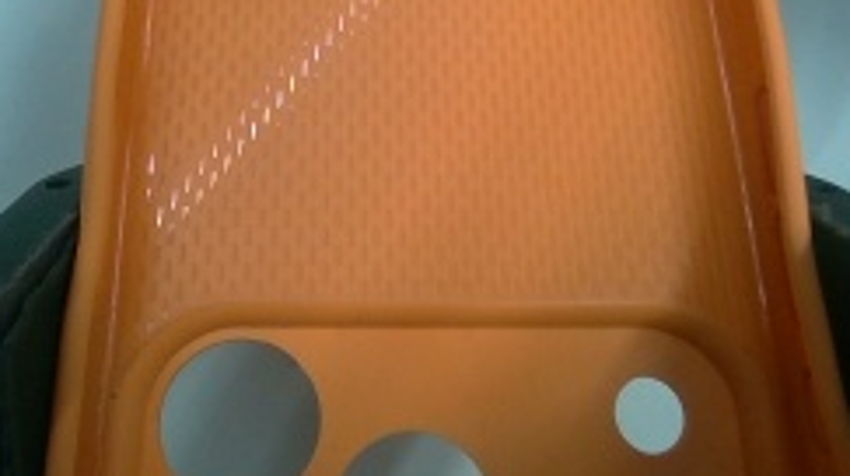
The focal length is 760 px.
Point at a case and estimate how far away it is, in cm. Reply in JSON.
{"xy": [425, 85], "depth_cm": 9.4}
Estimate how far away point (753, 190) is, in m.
0.089
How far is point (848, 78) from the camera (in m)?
0.169
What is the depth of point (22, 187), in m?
0.148
